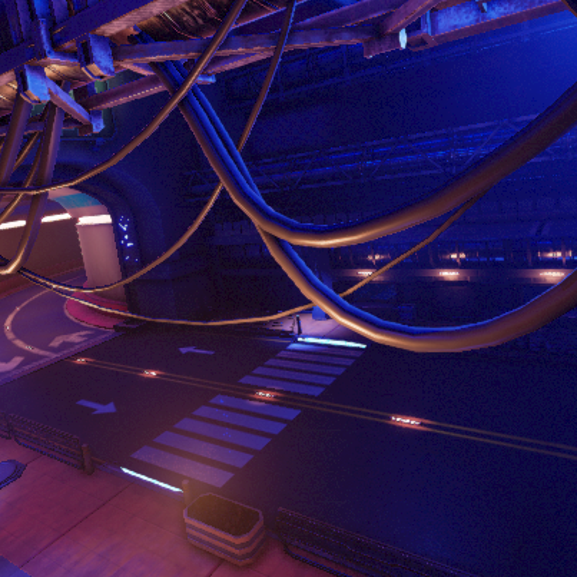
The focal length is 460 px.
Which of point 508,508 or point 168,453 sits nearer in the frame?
point 508,508

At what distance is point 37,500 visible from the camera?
1603 cm

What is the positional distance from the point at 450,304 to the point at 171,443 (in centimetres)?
1675

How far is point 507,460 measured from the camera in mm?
14785

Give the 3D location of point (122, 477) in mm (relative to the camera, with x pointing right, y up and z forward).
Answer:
(-5634, -6304, 16561)

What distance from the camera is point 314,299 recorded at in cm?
436

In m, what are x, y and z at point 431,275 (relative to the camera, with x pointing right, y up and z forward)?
(8.12, 0.86, 25.87)

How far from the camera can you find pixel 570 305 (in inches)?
126

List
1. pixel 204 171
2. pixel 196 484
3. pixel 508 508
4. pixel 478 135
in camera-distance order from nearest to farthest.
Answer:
pixel 508 508 < pixel 196 484 < pixel 478 135 < pixel 204 171

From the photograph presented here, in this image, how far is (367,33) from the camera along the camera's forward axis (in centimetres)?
422

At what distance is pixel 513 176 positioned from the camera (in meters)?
22.3

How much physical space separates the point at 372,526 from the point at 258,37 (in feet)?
41.8

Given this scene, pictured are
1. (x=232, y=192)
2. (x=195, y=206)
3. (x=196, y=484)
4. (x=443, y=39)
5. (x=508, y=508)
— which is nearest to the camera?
(x=232, y=192)

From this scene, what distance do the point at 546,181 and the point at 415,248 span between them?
77.7 ft

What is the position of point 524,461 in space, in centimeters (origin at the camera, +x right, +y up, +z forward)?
(724, -519, 1461)

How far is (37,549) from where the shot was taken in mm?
13884

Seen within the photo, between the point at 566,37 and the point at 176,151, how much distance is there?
109 ft

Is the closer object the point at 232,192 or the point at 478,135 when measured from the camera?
the point at 232,192

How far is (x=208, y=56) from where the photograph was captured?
12.8 feet

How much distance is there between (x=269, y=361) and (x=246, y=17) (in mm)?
21767

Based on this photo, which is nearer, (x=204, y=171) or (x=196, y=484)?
(x=196, y=484)

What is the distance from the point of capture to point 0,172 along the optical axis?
6.55 m

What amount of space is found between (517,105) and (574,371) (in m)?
20.0
